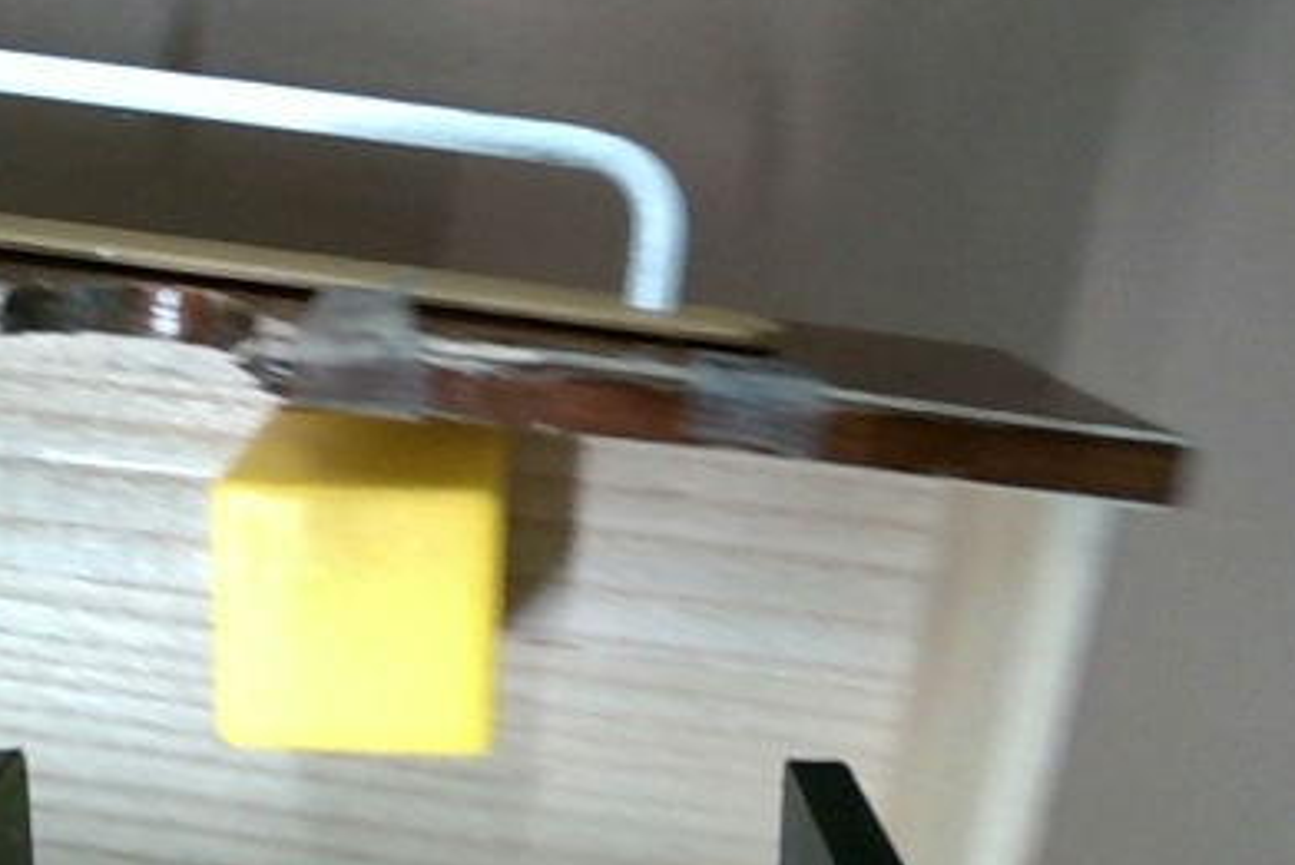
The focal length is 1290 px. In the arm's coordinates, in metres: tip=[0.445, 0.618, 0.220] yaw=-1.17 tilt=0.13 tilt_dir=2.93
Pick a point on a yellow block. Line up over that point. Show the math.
Yellow block: at (359, 621)
Spot straight below the gripper: (459, 599)
Gap right in the picture ~ -0.018 m
Gap up in the picture ~ -0.004 m
Picture right, in the arm's axes = (cos(yaw), sin(yaw)) = (cos(-1.17), sin(-1.17)) = (0.390, -0.921)
Picture up, in the arm's axes = (-sin(yaw), cos(yaw)) = (0.921, 0.390)
Move = gap right * picture right + gap up * picture up = -0.018 * (0.390, -0.921) + (-0.004) * (0.921, 0.390) = (-0.011, 0.015) m
Target = tip + move = (0.445, 0.618) + (-0.011, 0.015) = (0.434, 0.633) m
Length of the move = sqrt((-0.011)**2 + 0.015**2) = 0.019 m
Lined up to begin with (within 0.02 m)? 0.019 < 0.02, so yes
